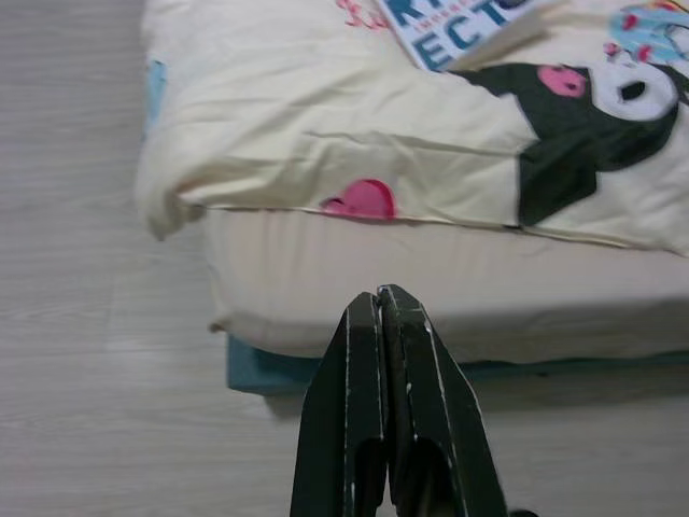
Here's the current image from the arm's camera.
The depth of point (494, 129) is 34.7 centimeters.
From where the picture was taken, point (512, 268) is about 37.1 centimeters away.
The photo places point (490, 467) at a depth of 6.3 centimeters.
